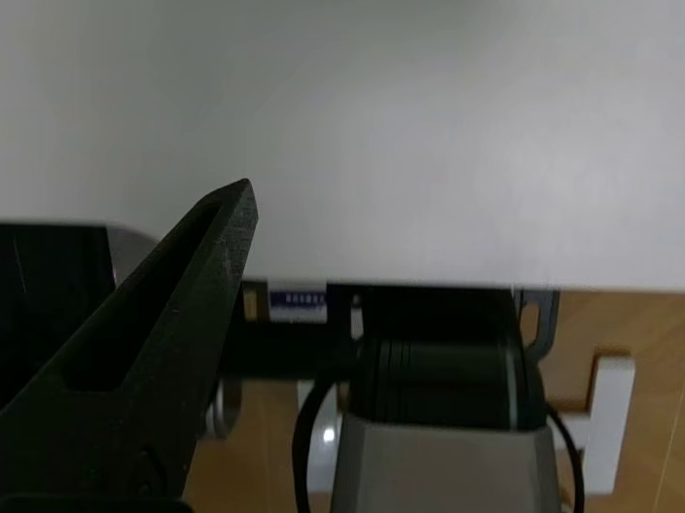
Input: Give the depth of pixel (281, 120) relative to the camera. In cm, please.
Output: 26.7 cm
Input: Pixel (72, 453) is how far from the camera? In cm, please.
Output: 7.1 cm
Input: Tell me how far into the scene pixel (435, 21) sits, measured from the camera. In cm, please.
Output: 24.1 cm
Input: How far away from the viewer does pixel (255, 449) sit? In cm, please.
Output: 127.3 cm
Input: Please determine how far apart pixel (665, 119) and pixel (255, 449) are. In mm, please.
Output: 1152 mm
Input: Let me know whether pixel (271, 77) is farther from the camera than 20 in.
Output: No
